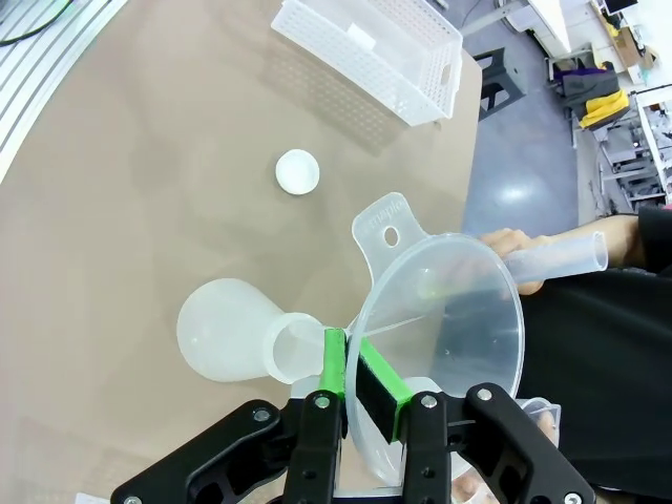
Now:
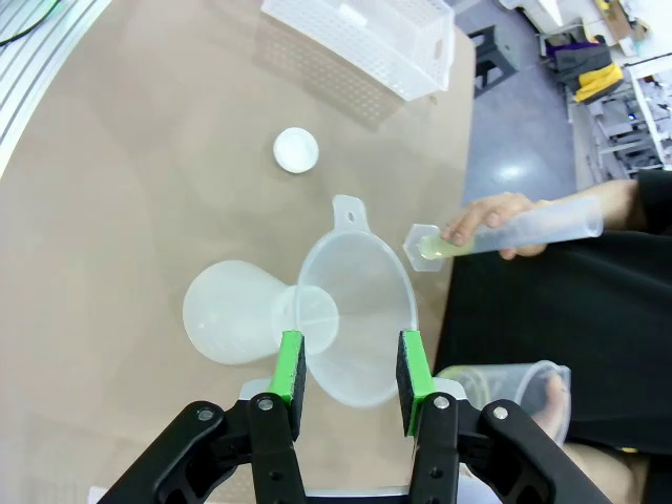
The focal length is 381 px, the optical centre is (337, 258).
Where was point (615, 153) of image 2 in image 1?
[618, 180]
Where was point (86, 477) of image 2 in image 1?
[73, 483]
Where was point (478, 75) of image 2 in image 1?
[484, 97]
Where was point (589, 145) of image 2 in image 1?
[593, 171]
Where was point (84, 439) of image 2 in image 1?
[73, 446]
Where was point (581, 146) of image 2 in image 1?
[584, 172]
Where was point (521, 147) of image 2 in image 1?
[524, 171]
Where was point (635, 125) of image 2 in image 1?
[639, 153]
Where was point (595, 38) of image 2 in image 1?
[604, 64]
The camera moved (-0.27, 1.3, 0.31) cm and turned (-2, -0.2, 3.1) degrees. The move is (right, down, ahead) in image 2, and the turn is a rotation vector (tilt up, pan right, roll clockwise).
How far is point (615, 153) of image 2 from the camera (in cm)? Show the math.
In image 1: (618, 180)
Lens distortion: too large to triangulate
Estimated depth: about 416.7 cm
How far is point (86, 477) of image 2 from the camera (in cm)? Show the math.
In image 1: (73, 483)
Lens distortion: too large to triangulate
Estimated depth: about 27.0 cm
